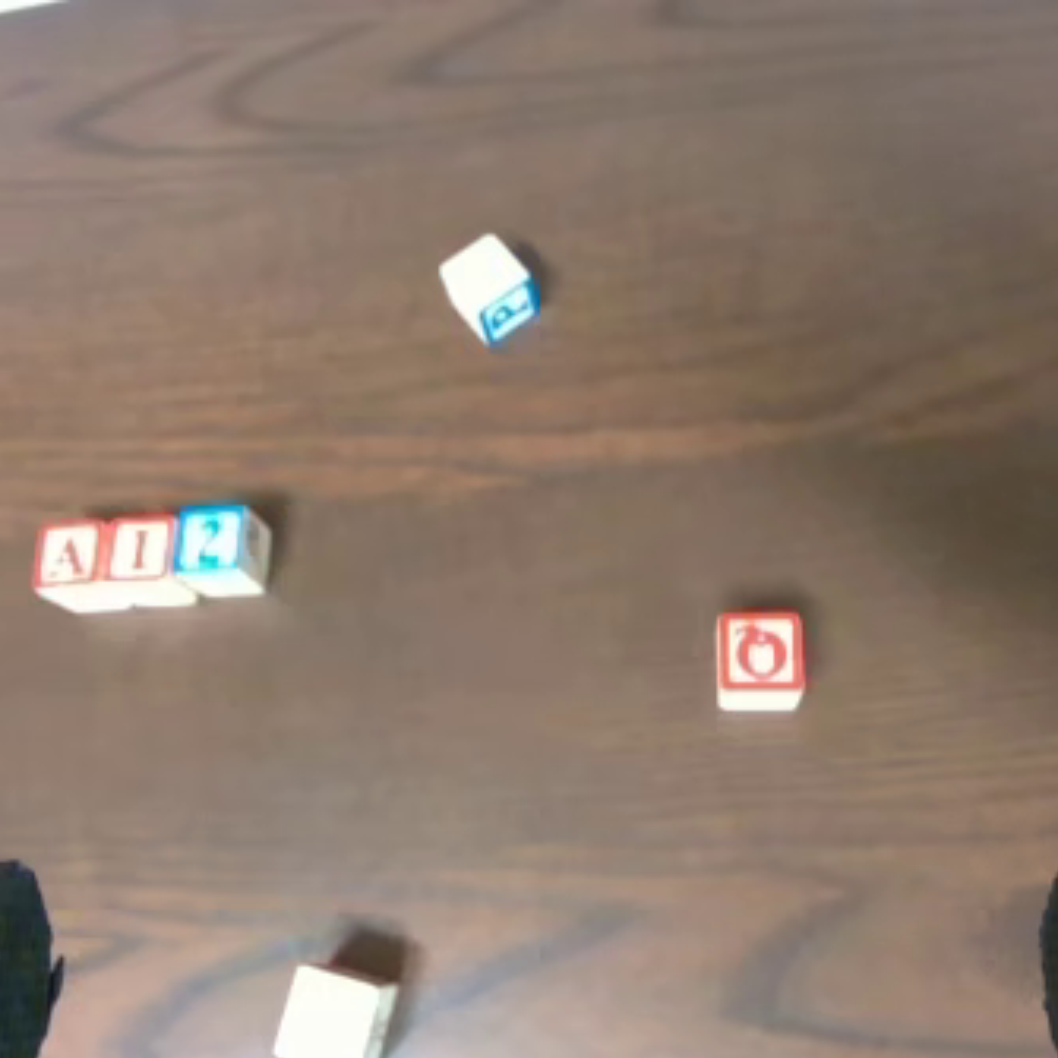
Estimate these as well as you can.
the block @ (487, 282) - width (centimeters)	3.5
